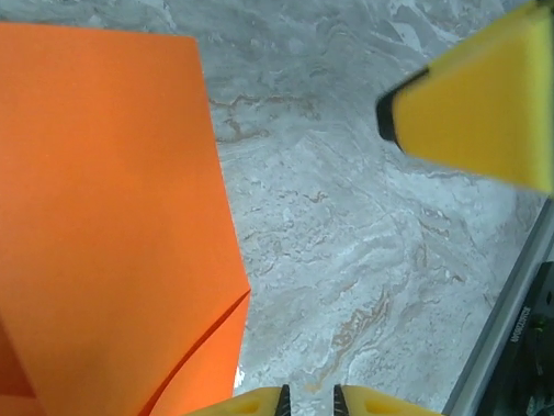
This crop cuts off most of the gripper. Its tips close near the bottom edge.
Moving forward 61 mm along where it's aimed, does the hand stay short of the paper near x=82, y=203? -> no
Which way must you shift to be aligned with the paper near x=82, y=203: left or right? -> left
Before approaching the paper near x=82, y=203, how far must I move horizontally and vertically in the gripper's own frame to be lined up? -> 53 mm to the left; 38 mm up
